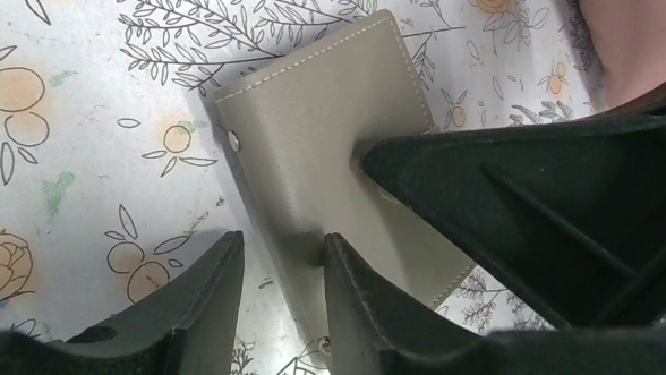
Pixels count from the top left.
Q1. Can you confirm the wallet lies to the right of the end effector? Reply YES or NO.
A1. YES.

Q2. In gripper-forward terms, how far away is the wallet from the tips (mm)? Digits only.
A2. 37

